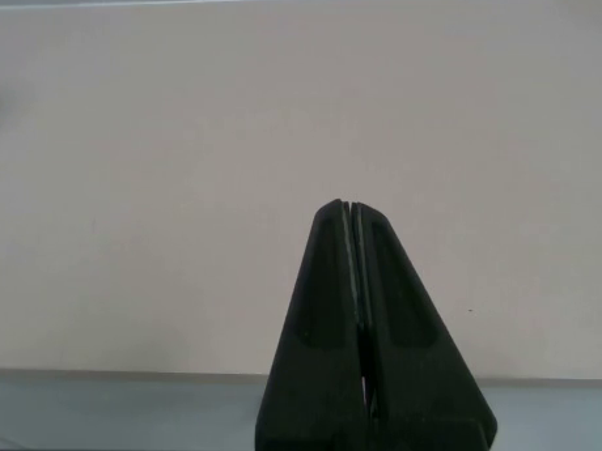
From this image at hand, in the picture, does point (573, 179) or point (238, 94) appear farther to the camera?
point (238, 94)

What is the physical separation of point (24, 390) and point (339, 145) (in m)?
0.303

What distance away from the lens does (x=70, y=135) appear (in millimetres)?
424

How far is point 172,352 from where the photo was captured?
0.921 feet

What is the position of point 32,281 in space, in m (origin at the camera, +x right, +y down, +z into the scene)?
(-0.195, 0.041, 0.317)

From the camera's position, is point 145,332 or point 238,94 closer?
point 145,332

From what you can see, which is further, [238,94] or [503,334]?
[238,94]

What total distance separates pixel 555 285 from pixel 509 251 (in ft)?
0.125

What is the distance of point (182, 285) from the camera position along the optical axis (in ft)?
1.016

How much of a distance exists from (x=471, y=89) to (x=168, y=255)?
0.338 m

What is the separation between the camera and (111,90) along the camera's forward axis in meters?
0.470

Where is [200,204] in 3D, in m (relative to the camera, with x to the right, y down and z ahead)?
(-0.083, -0.017, 0.357)

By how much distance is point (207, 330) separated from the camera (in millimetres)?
288

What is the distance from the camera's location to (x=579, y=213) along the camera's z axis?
1.075ft

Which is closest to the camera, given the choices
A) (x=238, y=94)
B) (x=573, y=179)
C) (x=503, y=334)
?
(x=503, y=334)

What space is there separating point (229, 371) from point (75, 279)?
0.138 m

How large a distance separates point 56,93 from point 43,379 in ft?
1.070

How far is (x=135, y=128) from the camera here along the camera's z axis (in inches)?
16.73

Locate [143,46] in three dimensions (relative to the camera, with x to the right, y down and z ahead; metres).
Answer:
(-0.193, -0.219, 0.531)

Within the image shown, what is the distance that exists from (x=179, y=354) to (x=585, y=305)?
10.66 inches

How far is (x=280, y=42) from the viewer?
1.698 feet

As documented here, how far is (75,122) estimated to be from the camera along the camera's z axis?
1.438 ft

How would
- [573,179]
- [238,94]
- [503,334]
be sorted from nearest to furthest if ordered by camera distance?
[503,334] → [573,179] → [238,94]
